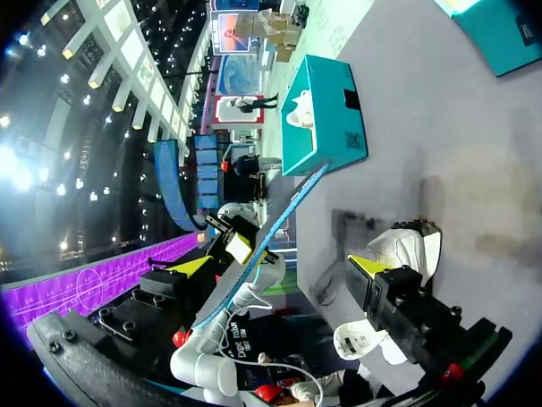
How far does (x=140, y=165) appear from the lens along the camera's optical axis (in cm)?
594.2

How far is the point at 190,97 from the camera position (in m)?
6.919

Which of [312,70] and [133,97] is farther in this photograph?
[133,97]

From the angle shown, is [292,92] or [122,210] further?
[122,210]

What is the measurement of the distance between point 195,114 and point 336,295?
864.4 centimetres

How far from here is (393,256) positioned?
0.218 metres

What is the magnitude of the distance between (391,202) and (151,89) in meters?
8.178

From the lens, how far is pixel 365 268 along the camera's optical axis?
3.42 inches

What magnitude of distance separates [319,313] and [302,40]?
4224 millimetres

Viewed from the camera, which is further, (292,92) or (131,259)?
(131,259)

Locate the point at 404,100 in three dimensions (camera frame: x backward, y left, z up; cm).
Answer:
(-25.7, -25.7, 19.5)

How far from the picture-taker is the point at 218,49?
17.830 ft

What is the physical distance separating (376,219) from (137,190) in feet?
25.272

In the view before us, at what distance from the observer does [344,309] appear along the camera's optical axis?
1.704 ft

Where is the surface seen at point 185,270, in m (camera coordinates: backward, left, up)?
(-0.084, 0.043, -0.034)

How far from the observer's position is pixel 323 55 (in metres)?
2.045

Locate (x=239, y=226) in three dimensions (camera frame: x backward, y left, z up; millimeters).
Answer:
(-311, 53, -39)

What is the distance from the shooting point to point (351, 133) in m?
0.402

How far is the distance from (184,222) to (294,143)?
774.0 cm

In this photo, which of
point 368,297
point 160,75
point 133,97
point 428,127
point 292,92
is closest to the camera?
point 368,297

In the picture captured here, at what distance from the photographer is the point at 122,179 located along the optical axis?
5127mm

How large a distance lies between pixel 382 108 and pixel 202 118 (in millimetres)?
8350

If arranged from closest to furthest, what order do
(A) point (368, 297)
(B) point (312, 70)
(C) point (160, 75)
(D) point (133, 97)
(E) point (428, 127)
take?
(A) point (368, 297), (E) point (428, 127), (B) point (312, 70), (D) point (133, 97), (C) point (160, 75)
